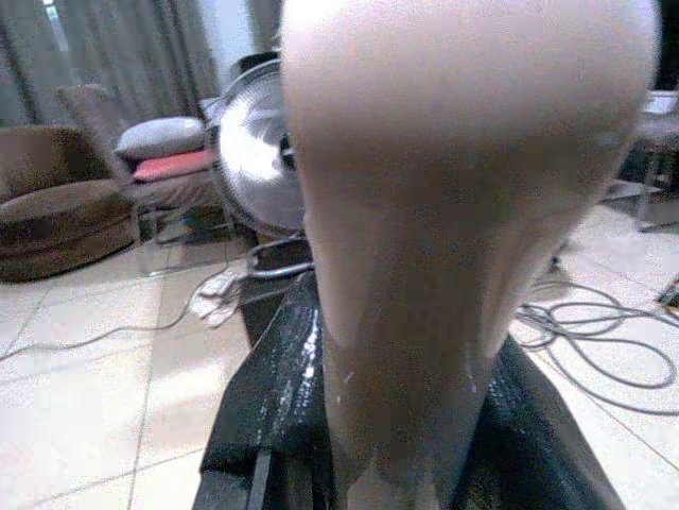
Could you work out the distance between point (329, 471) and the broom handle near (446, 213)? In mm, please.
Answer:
39 mm
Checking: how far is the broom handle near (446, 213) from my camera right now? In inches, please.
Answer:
2.0 in
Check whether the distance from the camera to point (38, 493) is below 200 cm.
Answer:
yes
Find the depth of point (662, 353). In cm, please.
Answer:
107.1 cm
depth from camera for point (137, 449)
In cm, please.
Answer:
98.5 cm
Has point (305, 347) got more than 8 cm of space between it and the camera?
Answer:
no
